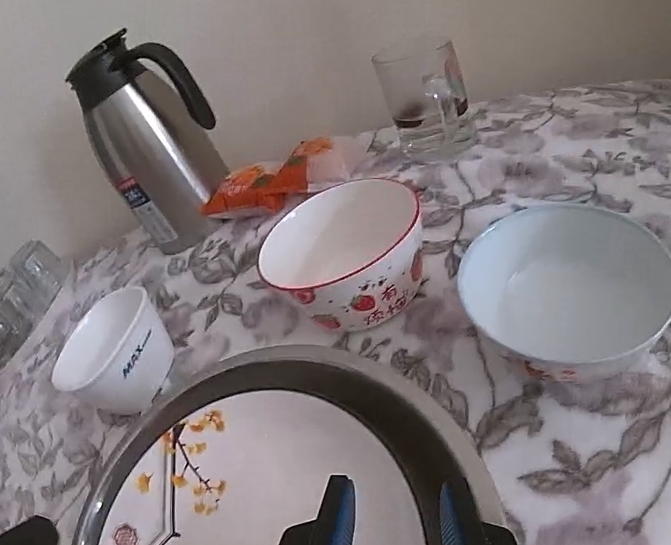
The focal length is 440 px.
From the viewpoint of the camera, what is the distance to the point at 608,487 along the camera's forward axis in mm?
159

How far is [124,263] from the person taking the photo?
1.971ft

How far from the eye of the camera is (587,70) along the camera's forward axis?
47.9 cm

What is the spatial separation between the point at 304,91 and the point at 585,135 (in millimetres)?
348

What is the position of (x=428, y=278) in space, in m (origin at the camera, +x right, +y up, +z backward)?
(0.066, -0.003, -0.311)

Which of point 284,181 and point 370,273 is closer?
point 370,273

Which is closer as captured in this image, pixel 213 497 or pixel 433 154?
pixel 213 497

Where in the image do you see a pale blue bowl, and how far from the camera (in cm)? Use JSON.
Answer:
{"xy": [569, 290], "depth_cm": 22.8}

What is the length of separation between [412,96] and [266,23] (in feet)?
0.802

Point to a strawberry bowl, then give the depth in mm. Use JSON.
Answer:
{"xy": [345, 258], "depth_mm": 347}

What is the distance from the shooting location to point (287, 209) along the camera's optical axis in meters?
0.471

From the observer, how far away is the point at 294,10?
19.33 inches

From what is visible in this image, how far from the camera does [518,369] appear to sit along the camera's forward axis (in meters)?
0.228

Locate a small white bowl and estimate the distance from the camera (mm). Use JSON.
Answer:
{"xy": [115, 355], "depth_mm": 305}

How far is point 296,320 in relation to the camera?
33.7 centimetres

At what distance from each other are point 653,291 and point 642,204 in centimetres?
13.8

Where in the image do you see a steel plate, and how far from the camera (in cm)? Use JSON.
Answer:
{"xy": [457, 463], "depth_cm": 14.2}

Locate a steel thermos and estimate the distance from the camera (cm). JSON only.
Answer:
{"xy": [147, 139], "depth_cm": 45.4}

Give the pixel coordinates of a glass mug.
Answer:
(428, 103)

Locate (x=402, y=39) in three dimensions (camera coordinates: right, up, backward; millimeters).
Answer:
(72, 299, -503)

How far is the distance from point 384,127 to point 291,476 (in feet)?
1.609

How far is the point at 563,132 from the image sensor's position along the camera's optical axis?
15.53 inches
